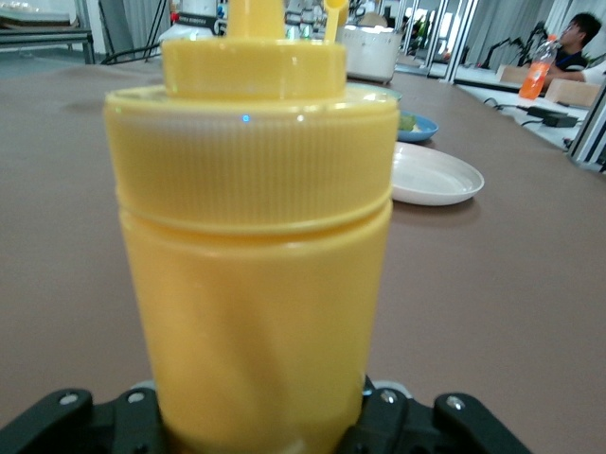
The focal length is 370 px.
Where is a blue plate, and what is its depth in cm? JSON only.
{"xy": [423, 134], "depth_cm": 67.1}
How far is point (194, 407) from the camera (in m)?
0.082
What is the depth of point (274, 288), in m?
0.067
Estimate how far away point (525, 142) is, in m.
0.821
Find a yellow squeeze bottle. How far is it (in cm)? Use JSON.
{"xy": [251, 161], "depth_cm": 5.9}
